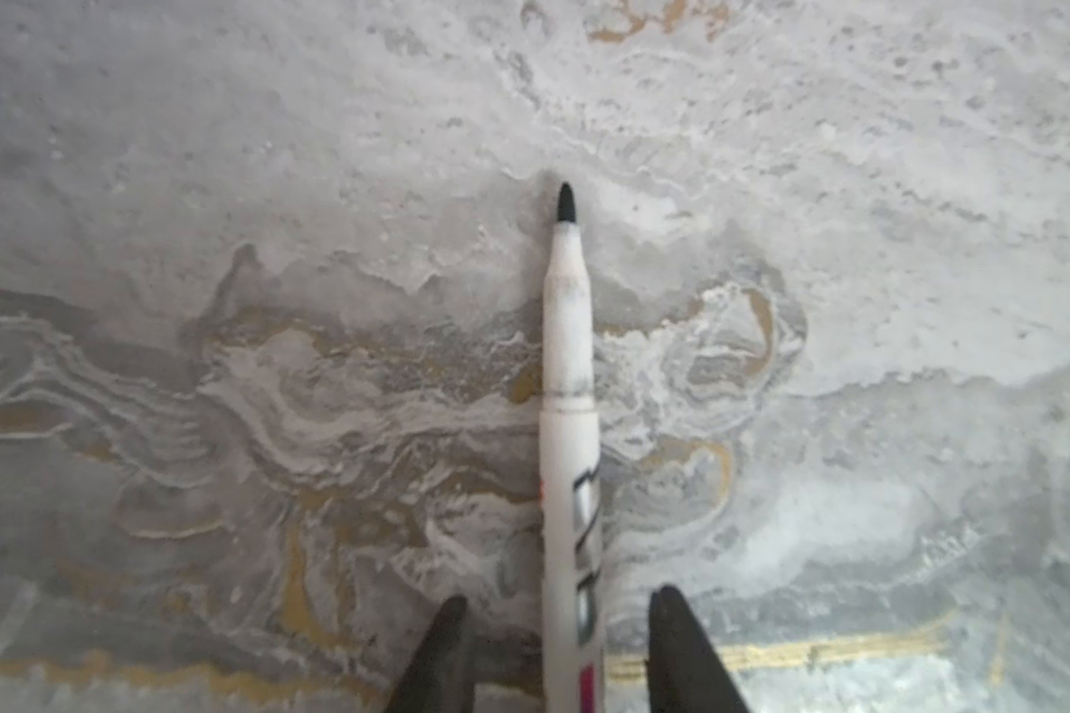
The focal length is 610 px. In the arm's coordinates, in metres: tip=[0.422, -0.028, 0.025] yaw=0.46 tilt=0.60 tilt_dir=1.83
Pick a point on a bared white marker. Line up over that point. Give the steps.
Bared white marker: at (569, 467)
Spot straight below the gripper: (563, 615)
Error right in the picture: about 0.001 m
Error up in the picture: about 0.022 m
Picture right, in the arm's axes = (cos(yaw), sin(yaw)) = (cos(0.46), sin(0.46)) = (0.896, 0.444)
Picture up, in the arm's axes = (-sin(yaw), cos(yaw)) = (-0.444, 0.896)
Move = error right * picture right + error up * picture up = 0.001 * (0.896, 0.444) + 0.022 * (-0.444, 0.896) = (-0.009, 0.020) m
New position = tip + move = (0.422, -0.028) + (-0.009, 0.020) = (0.413, -0.008) m
Distance to move = sqrt((-0.009)^2 + 0.020^2) = 0.022 m
Lined up to begin with (within 0.02 m)? 0.022 >= 0.02, so no
